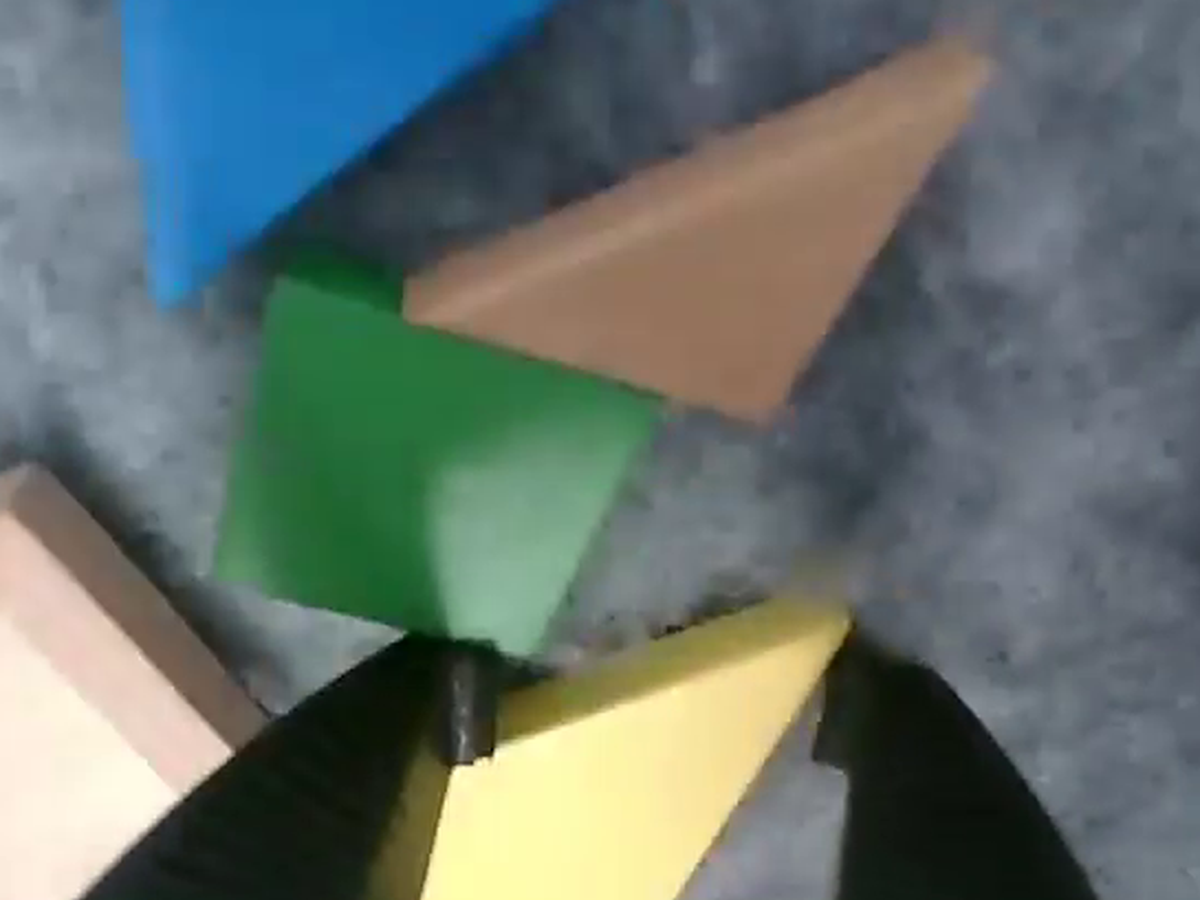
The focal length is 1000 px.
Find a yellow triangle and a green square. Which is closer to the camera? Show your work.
Yellow triangle: pixel (588, 839), depth ≈ 13.5 cm
Green square: pixel (423, 478), depth ≈ 10.3 cm
Depths: 10.3 < 13.5
Closer to the camera: green square
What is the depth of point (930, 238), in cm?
8.8
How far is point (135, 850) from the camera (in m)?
0.08
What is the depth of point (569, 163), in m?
0.09
